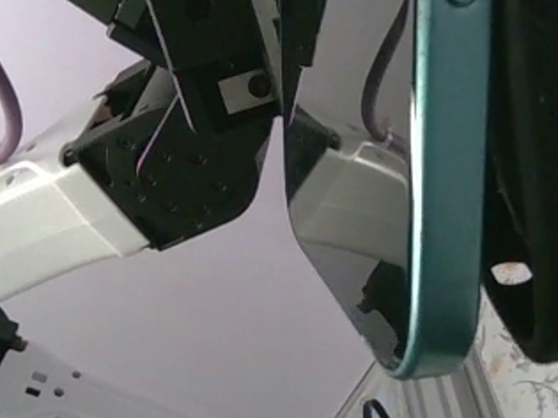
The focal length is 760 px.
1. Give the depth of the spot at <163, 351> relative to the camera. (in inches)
Looks like 32.7 inches.
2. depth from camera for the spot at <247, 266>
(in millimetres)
Roughly 785 millimetres.
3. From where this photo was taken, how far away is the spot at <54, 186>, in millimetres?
Roughly 316 millimetres from the viewpoint.
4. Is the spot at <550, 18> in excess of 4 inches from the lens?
no
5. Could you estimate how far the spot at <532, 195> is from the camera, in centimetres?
It's roughly 7.0 centimetres from the lens.
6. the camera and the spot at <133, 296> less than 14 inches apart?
no
